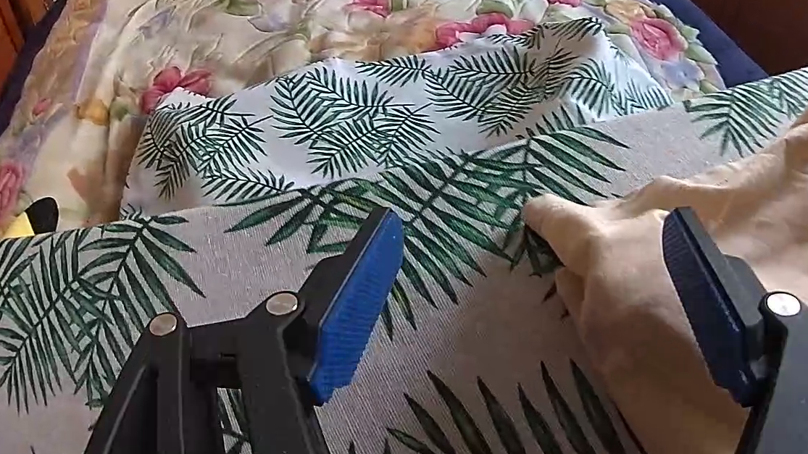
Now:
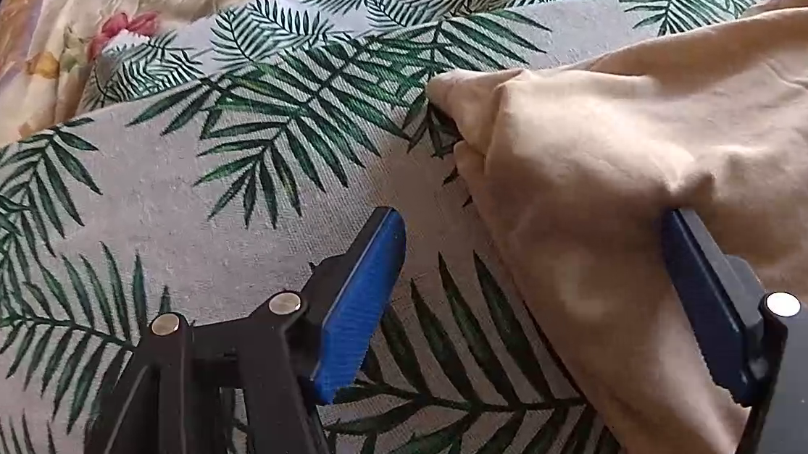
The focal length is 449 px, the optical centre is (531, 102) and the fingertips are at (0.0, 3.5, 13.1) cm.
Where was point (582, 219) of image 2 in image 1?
[667, 336]
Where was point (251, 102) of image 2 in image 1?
[356, 219]
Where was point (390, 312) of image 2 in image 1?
[501, 410]
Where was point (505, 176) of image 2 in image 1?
[604, 298]
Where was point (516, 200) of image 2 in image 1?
[611, 323]
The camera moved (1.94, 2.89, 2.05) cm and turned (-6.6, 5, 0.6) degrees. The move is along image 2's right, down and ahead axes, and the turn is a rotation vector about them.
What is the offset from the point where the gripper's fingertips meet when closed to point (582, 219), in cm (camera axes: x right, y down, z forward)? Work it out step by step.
Match in image 1: (667, 336)
Lens distortion: too large to triangulate
Depth by eye ≈ 11.5 cm
Right of the camera = (x - centre x) × depth / focal length = (582 - 531) × 11.5 / 449 = 1.3 cm
Down from the camera = (y - centre y) × depth / focal length = (219 - 102) × 11.5 / 449 = 3.0 cm
From the fingertips = (right, down, depth) - fingertips = (1.3, 3.0, 11.5) - (0.0, 3.5, 13.1) = (1.3, -0.5, -1.6) cm
Would the fingertips close on that exact spot? yes
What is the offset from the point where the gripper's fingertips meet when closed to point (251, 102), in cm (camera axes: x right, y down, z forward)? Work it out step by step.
Match in image 1: (356, 219)
Lens distortion: too large to triangulate
Depth by eye ≈ 14.4 cm
Right of the camera ≈ -10.4 cm
Down from the camera ≈ 0.0 cm
From the fingertips = (right, down, depth) - fingertips = (-10.4, 0.0, 14.4) - (0.0, 3.5, 13.1) = (-10.4, -3.5, 1.3) cm
Would the fingertips close on that exact spot? no
